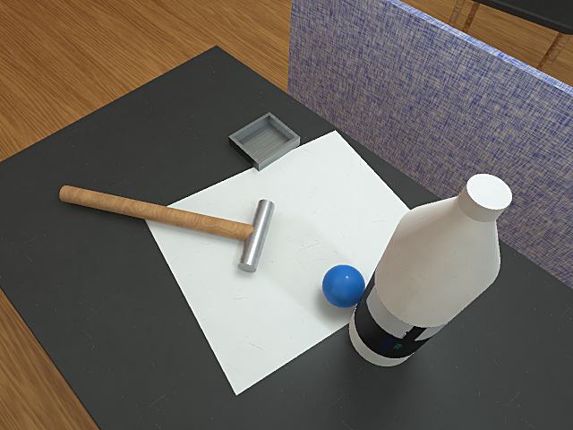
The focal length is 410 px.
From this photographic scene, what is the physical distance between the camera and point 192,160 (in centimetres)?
68.5

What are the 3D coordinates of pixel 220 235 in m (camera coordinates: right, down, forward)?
(-0.096, 0.029, 0.595)

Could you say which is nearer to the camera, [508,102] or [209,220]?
[209,220]

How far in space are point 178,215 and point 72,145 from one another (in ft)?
0.847

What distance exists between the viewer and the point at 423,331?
391mm

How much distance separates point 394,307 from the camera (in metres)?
0.378

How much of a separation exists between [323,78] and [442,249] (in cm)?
83.2

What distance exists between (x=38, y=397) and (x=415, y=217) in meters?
1.200

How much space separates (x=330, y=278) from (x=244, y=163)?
10.49 inches

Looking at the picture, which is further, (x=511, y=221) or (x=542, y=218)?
(x=511, y=221)

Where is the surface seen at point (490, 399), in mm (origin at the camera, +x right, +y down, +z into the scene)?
(248, 224, 497)

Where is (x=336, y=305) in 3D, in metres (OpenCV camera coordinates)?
(0.064, 0.116, 0.526)

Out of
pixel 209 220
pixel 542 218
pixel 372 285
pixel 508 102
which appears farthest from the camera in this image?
pixel 542 218

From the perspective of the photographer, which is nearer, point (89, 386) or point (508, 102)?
point (89, 386)

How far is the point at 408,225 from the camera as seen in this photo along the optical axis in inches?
13.21

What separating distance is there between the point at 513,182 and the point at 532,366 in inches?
17.00

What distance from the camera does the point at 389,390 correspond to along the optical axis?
498 millimetres

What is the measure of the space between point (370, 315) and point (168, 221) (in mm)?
323

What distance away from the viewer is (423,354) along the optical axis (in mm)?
523

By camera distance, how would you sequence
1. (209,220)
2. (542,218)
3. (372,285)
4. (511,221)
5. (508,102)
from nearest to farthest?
(372,285) < (209,220) < (508,102) < (542,218) < (511,221)

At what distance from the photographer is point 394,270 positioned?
34.9 cm

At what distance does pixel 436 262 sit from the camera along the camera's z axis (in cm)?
31.0

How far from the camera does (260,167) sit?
67.0 cm
